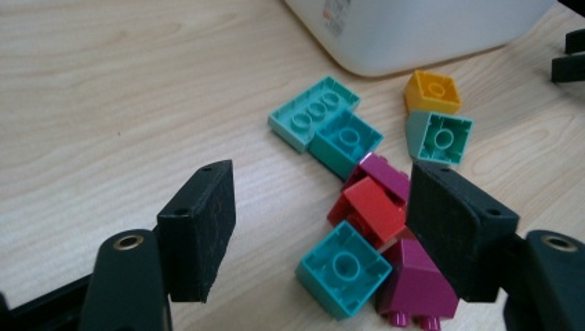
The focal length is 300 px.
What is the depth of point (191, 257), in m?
0.07
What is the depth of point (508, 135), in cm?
24.4
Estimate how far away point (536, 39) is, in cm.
34.8
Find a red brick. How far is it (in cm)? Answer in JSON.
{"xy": [369, 207], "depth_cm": 14.8}
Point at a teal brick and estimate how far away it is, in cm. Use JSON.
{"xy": [344, 268], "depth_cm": 14.5}
